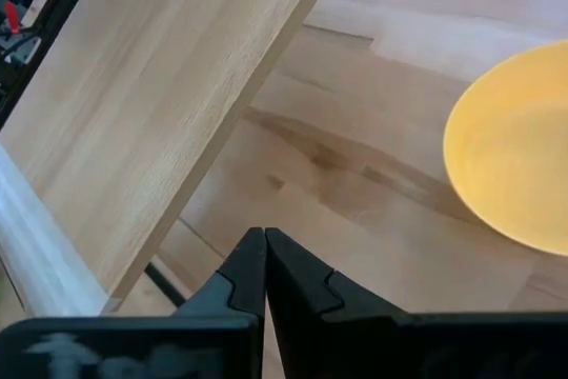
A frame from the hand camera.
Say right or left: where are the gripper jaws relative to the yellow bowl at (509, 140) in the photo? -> Left
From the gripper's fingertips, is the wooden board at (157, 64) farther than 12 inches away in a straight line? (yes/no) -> No
